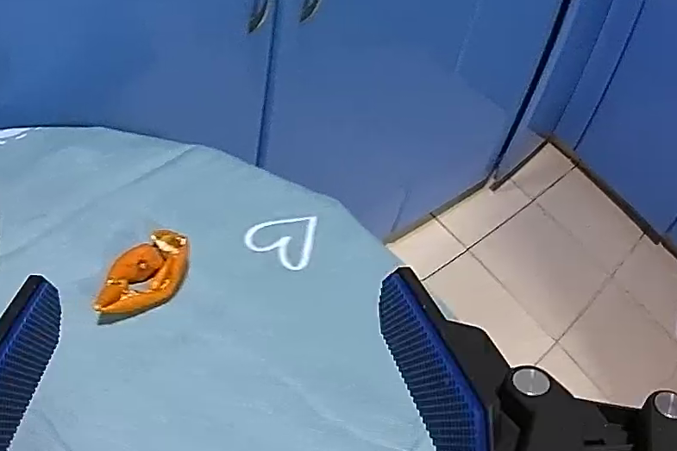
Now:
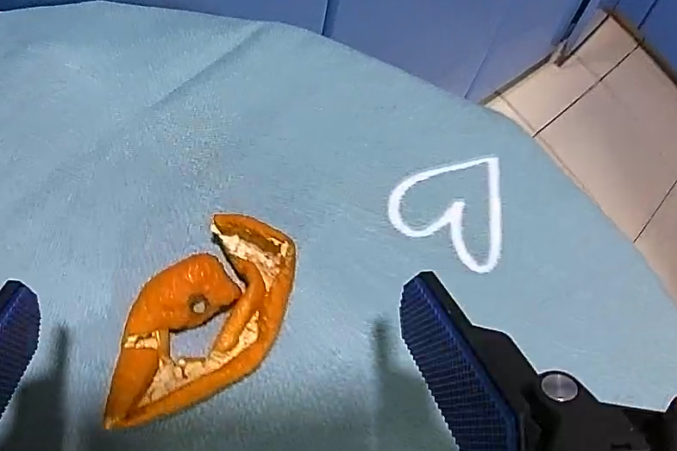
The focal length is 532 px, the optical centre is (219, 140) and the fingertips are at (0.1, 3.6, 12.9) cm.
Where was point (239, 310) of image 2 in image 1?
[162, 270]
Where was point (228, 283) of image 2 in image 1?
[157, 258]
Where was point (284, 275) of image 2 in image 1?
[182, 254]
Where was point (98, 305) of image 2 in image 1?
[89, 274]
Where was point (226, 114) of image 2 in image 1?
[164, 189]
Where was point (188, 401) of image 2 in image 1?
[135, 308]
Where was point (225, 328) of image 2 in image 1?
[155, 279]
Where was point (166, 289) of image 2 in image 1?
[128, 258]
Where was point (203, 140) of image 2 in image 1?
[150, 201]
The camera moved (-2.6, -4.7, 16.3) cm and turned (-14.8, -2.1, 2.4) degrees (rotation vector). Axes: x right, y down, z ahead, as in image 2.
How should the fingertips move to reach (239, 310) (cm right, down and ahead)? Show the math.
Match in image 1: (162, 270)
Lens distortion: small
Corrected for the turn = (162, 270) rotated by (14.8, 2.1, -2.4) degrees = (186, 132)
Shift in y = 132 - 310 = -178 px
Pixels from centre = 132 - 140 = -8 px
Depth = (focal length · move down - pixels from centre · move ahead) / shift = (532 · (-4.7) - (-8) · 16.3) / (-178) = (-2500.4 - (-130.4)) / (-178) = -2370 / (-178) = 13.3 cm
Right of the camera ≈ 0.5 cm
Down from the camera ≈ 4.4 cm
Offset = (right, down, depth) - fingertips = (0.5, 4.4, 13.3) - (0.1, 3.6, 12.9) = (0.4, 0.8, 0.4) cm
Between the fingers? yes
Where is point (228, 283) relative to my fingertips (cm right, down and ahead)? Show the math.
Match in image 1: (157, 258)
Lens distortion: small
Corrected for the turn = (157, 258) rotated by (14.8, 2.1, -2.4) degrees = (180, 121)
Shift in y = 121 - 283 = -162 px
Pixels from centre = 121 - 140 = -19 px
Depth = (focal length · move down - pixels from centre · move ahead) / shift = (532 · (-4.7) - (-19) · 16.3) / (-162) = (-2500.4 - (-309.7)) / (-162) = -2190.7 / (-162) = 13.5 cm
Right of the camera = (x - centre x) · depth / focal length = (228 - 219) · 13.5 / 532 = 0.2 cm
Down from the camera = (y - centre y) · depth / focal length = (283 - 140) · 13.5 / 532 = 3.6 cm
Offset = (right, down, depth) - fingertips = (0.2, 3.6, 13.5) - (0.1, 3.6, 12.9) = (0.1, 0.0, 0.6) cm
Between the fingers? maybe
